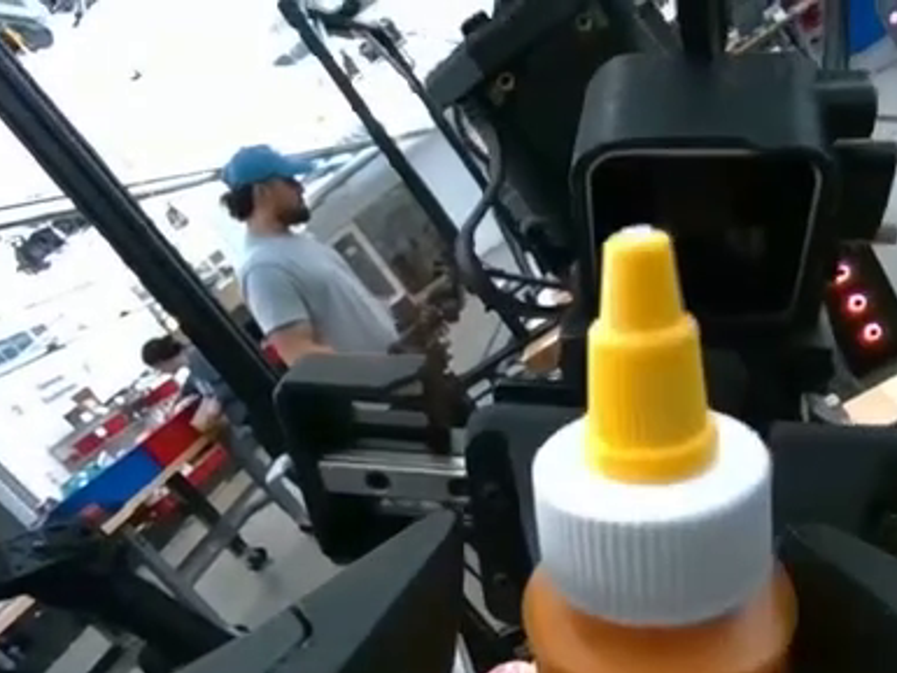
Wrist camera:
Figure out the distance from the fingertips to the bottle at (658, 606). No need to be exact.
3 cm.
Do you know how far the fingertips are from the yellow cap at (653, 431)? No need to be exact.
3 cm away.
